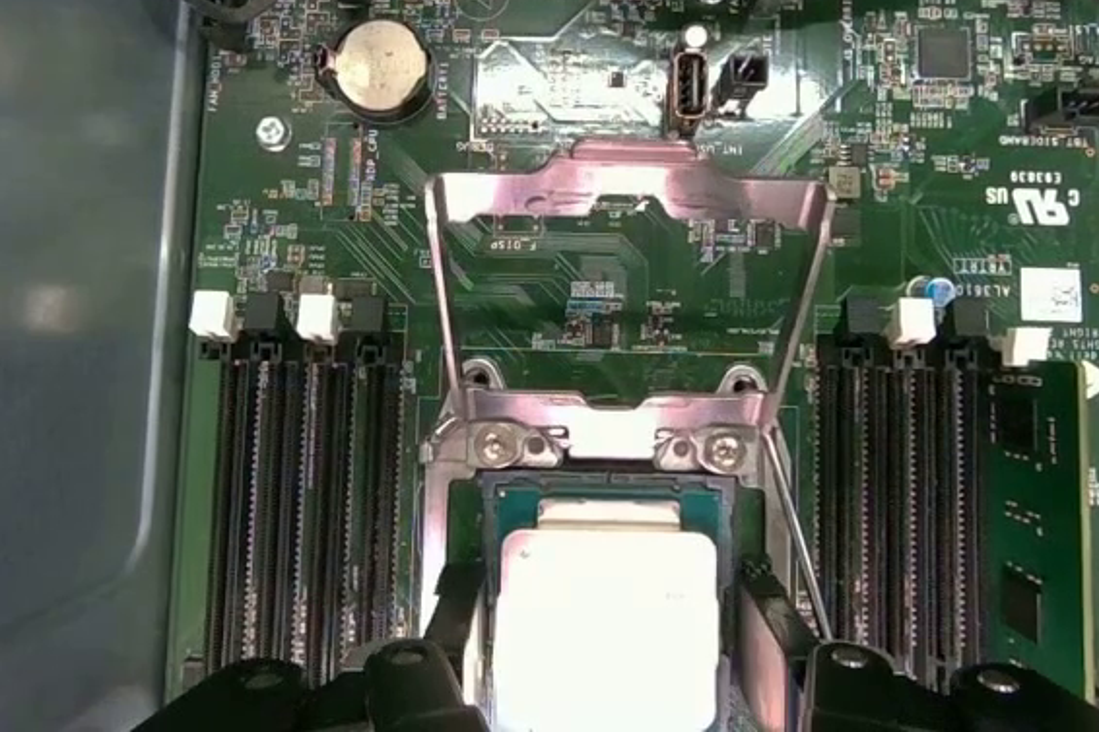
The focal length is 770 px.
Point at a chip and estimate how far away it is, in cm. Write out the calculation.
Position in the image: (944, 53)
Endpoints: (917, 53), (969, 53)
Size in the image = 969 - 917 = 52 px
Real size ≈ 1.2 cm
Distance from the camera = focal length × real size / size in the image = 770 × 1.2 / 52 = 17.8 cm
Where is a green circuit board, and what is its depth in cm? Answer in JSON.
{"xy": [901, 86], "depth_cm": 16.8}
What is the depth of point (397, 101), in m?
0.163
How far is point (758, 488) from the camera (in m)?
0.159
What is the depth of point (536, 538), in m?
0.150
